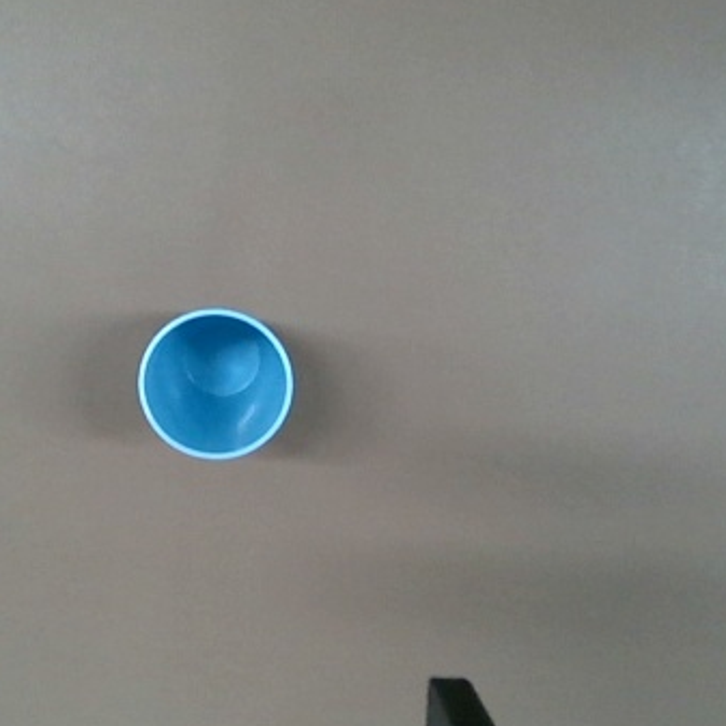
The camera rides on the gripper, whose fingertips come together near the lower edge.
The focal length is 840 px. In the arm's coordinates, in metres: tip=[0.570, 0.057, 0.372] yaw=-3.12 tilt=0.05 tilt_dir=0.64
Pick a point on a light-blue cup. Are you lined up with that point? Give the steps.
Light-blue cup: pixel (218, 382)
Going straight down, the gripper lands at: (244, 407)
Error right in the picture ≈ -0.018 m
Error up in the picture ≈ 0.011 m
Picture right, in the arm's axes = (cos(yaw), sin(yaw)) = (cos(-3.12), sin(-3.12)) = (-1.000, -0.022)
Picture up, in the arm's axes = (-sin(yaw), cos(yaw)) = (0.022, -1.000)
Move = error right * picture right + error up * picture up = -0.018 * (-1.000, -0.022) + 0.011 * (0.022, -1.000) = (0.018, -0.011) m
Target = tip + move = (0.570, 0.057) + (0.018, -0.011) = (0.588, 0.046) m
Distance to move = sqrt(0.018^2 + (-0.011)^2) = 0.021 m
Lined up (within 0.02 m)? 0.021 >= 0.02, so no
